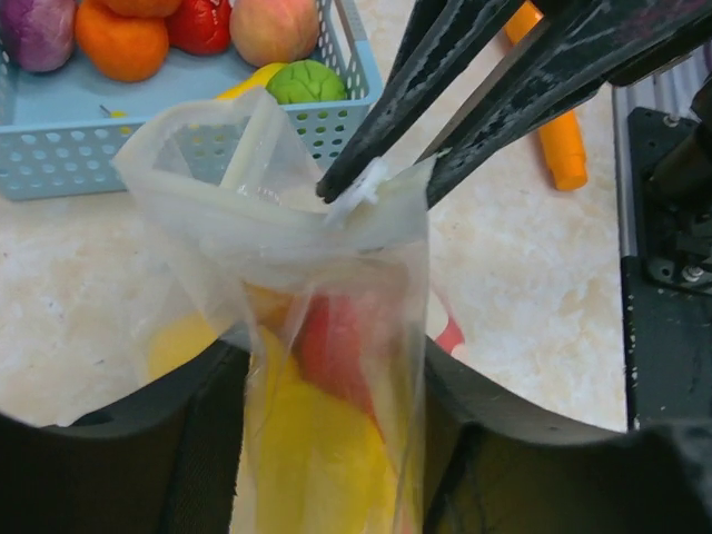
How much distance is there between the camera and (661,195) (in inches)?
16.95

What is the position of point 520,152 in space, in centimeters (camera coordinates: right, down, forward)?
(15.0, -10.5, 45.2)

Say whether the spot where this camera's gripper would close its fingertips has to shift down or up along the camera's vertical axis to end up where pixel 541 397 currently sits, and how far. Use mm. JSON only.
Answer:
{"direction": "down", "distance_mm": 73}

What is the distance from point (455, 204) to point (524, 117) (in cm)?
33.5

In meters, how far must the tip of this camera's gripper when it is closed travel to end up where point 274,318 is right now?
0.040

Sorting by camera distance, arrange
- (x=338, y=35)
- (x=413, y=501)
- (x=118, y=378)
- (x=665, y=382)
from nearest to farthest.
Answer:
(x=413, y=501) → (x=118, y=378) → (x=665, y=382) → (x=338, y=35)

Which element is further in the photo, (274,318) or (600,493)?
(274,318)

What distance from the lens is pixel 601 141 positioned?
47.7 cm

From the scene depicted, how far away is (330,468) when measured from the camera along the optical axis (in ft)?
0.385

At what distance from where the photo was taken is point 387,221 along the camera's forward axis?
3.50 inches

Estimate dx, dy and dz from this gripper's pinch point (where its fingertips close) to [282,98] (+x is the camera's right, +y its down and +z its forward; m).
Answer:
(-0.044, -0.143, 0.200)

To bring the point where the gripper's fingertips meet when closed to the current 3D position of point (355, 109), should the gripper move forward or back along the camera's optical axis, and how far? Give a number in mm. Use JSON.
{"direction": "forward", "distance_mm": 187}

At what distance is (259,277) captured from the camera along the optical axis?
104mm

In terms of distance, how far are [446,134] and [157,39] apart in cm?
38.8

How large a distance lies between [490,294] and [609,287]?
103 millimetres

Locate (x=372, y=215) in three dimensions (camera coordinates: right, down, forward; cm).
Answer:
(0.3, -1.0, 9.1)

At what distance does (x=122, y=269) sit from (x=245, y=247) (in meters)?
0.276

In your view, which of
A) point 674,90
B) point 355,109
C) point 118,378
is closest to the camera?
point 118,378

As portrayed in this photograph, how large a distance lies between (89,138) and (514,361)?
33.1 centimetres

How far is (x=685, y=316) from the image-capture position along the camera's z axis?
395 mm

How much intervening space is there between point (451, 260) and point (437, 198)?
29.9cm

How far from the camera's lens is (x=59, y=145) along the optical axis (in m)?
0.300

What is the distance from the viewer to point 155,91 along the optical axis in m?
0.410

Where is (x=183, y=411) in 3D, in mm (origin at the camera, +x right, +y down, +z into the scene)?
(-28, 24, 77)

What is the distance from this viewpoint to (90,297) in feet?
1.058

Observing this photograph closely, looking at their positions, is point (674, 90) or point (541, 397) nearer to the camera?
point (541, 397)

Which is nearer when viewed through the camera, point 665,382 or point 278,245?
point 278,245
